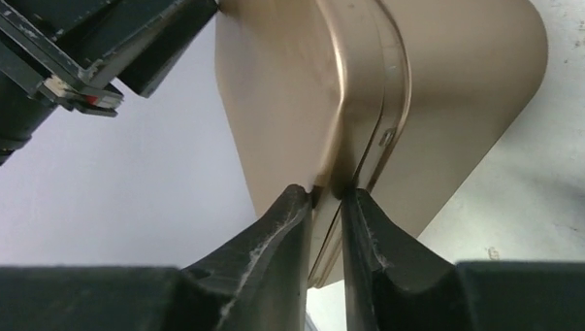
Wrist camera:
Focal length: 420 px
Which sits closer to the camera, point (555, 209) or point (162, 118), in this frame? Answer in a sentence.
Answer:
In the comparison between point (555, 209) and point (162, 118), the closer to the camera is point (555, 209).
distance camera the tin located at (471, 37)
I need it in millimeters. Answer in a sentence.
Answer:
The tin located at (471, 37) lies at roughly 114 mm from the camera.
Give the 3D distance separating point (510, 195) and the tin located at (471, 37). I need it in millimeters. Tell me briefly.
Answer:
Straight-line distance, point (510, 195) to the tin located at (471, 37): 69 mm.
